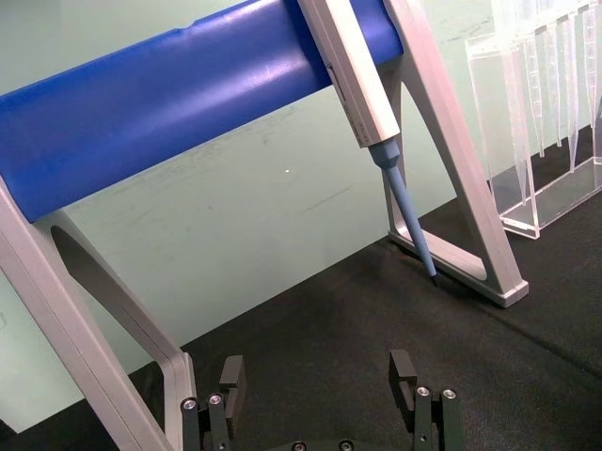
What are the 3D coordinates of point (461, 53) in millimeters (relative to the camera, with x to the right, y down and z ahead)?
(327, -342, 755)

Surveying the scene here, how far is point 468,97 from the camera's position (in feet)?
2.622

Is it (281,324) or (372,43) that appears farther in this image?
(281,324)

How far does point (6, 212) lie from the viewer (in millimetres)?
199

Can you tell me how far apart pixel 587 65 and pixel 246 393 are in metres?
0.440

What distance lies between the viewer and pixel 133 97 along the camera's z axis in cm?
21.6

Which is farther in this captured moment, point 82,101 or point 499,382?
point 499,382

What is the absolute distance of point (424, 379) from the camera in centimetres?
26.5

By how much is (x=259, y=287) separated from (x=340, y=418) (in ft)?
1.720

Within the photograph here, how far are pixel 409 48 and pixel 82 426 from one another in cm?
45.0

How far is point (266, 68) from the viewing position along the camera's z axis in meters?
0.232

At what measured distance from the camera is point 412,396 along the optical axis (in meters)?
0.151

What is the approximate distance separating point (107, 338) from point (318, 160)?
0.523 metres

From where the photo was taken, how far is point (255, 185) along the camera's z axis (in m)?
0.700

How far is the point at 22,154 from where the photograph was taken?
0.673 feet

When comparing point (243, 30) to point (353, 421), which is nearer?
point (243, 30)

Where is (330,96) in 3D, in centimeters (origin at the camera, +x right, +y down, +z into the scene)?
(5.3, -22.9, 68.8)

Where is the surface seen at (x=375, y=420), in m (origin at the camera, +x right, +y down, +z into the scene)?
(0.050, 0.138, 0.253)

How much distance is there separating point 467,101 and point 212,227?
0.606 metres

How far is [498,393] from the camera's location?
0.770 feet

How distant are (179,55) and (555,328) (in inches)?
12.21

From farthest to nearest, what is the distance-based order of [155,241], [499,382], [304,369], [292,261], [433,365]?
[292,261] > [155,241] > [304,369] > [433,365] > [499,382]

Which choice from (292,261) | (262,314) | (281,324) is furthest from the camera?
(292,261)
